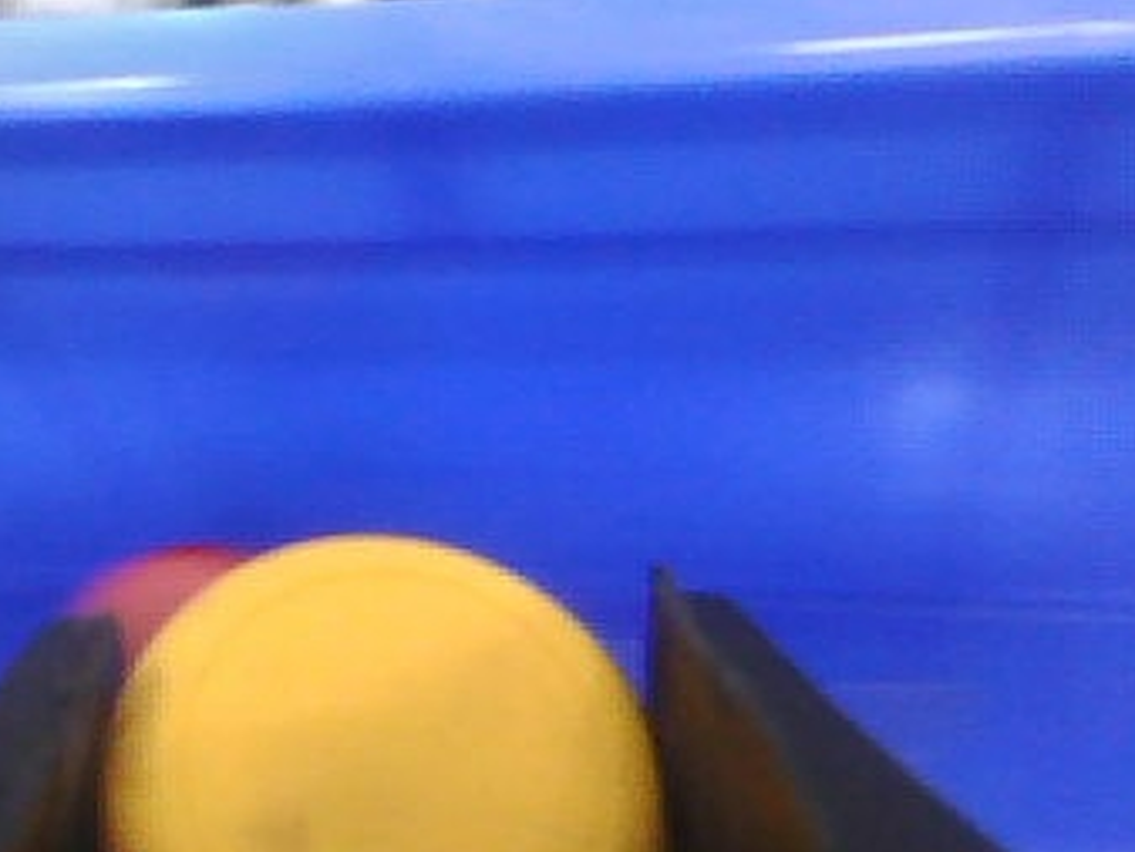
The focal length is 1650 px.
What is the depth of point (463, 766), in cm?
10.5
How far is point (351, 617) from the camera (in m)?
0.11
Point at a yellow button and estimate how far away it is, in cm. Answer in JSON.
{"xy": [382, 796], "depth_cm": 10.3}
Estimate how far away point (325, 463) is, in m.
0.28
